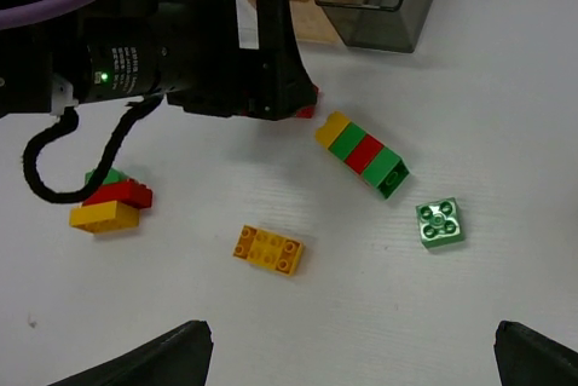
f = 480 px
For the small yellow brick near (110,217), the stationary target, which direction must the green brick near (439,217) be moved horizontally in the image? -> left
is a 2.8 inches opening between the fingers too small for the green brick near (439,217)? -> no
